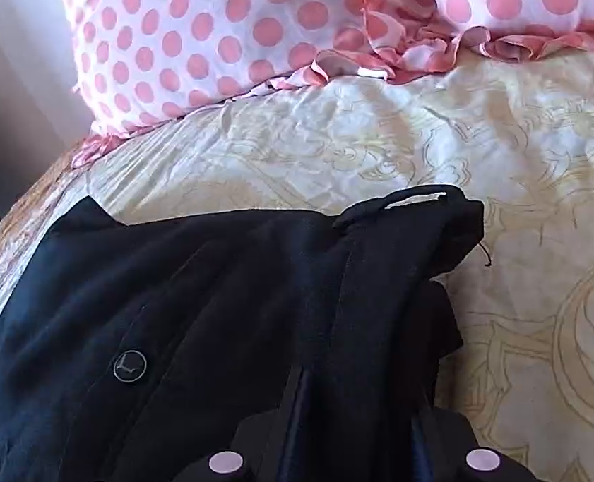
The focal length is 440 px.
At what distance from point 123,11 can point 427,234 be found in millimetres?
439

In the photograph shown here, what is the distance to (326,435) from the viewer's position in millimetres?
103

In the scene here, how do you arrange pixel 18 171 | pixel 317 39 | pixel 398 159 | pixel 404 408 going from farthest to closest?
pixel 18 171 > pixel 317 39 > pixel 398 159 > pixel 404 408

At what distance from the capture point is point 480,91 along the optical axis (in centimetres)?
23.8

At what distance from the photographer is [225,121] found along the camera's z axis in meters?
0.37

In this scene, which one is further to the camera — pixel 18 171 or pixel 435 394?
pixel 18 171

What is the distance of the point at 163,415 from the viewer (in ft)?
0.43

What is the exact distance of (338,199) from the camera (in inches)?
8.51

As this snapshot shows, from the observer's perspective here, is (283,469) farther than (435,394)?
No

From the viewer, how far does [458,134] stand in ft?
0.70

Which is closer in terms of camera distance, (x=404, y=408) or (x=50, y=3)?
(x=404, y=408)

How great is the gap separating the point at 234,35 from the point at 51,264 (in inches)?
9.90

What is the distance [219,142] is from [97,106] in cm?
24.7

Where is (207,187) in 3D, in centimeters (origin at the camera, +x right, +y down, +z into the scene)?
(-6.1, -3.6, 29.0)

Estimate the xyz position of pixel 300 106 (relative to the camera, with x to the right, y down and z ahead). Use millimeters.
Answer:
(1, -105, 330)

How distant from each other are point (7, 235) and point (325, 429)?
55.3cm

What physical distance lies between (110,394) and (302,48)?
1.013 ft

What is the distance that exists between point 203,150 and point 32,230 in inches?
10.06

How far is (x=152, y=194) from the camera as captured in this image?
322mm

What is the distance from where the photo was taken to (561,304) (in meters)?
0.12

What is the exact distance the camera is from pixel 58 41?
567 millimetres

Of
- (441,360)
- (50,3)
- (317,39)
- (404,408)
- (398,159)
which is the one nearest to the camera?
(404,408)

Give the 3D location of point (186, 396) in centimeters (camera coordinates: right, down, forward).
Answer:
(-3.7, 4.9, 13.2)
